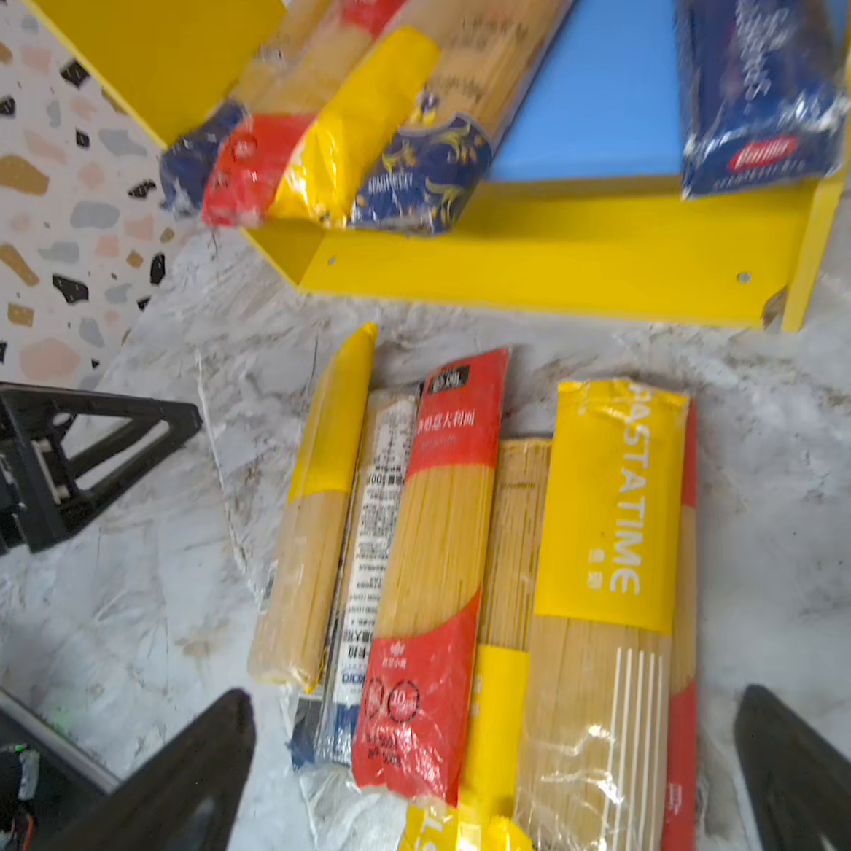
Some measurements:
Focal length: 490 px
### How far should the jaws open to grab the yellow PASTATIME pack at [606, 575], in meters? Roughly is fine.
About 0.08 meters, judging by the image.

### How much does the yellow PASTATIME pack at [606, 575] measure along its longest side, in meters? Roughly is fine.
It's 0.14 meters long.

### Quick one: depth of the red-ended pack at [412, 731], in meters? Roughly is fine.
I'd estimate 0.28 meters.

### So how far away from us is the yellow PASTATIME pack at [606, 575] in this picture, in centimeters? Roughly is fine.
The camera is 27 centimeters from the yellow PASTATIME pack at [606, 575].

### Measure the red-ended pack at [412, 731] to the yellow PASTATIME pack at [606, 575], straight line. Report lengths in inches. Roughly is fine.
Looks like 5 inches.

